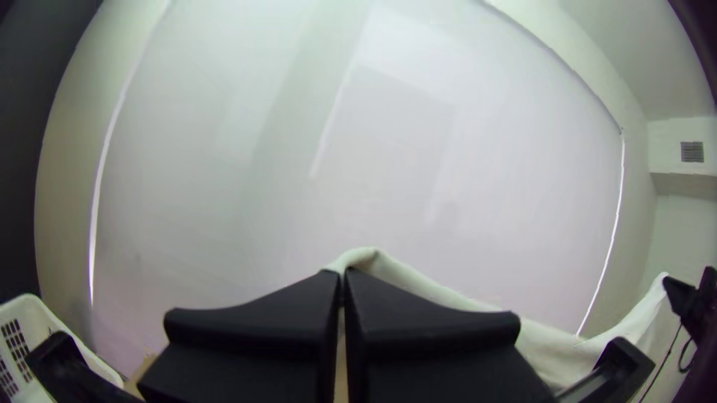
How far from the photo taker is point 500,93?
0.565m

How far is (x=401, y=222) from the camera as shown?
562 millimetres

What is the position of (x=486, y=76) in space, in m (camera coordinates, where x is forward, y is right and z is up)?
(0.560, 0.402, 0.358)

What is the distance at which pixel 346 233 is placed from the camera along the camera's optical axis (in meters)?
0.554

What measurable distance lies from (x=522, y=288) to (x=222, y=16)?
1.157 metres

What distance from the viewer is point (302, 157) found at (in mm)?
539

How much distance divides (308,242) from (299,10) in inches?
22.99

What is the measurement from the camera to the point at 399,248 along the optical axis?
1.855ft

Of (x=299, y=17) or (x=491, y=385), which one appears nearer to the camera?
(x=491, y=385)

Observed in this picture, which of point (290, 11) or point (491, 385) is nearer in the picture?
point (491, 385)

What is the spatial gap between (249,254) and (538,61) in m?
1.052

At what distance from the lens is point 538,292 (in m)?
0.612

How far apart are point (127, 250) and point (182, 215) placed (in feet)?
0.760

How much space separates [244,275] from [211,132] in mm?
336

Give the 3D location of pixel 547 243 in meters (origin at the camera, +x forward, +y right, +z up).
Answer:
(0.604, 0.640, -0.116)

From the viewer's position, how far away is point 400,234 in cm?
56.4

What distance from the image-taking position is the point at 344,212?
0.551 m

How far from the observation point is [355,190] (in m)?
0.551

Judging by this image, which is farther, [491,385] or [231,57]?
[231,57]

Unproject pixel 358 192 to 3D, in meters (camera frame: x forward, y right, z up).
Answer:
(0.552, 0.039, 0.029)

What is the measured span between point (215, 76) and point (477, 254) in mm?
787
